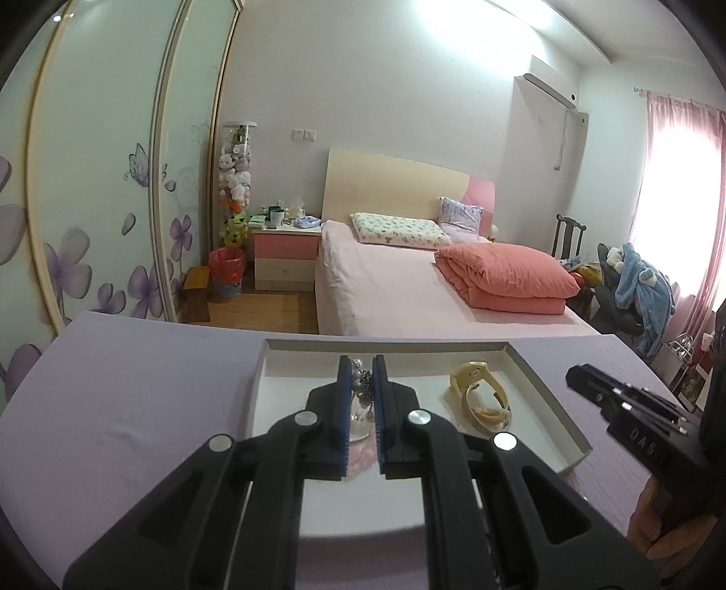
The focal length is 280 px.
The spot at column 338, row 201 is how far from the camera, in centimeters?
approximately 200.0 cm
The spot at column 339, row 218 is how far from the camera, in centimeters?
approximately 206.2 cm
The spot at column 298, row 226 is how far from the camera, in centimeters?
approximately 183.3 cm
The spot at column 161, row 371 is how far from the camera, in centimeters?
approximately 25.0 cm
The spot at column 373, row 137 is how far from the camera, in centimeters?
approximately 188.2 cm
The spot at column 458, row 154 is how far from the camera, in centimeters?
approximately 204.3 cm
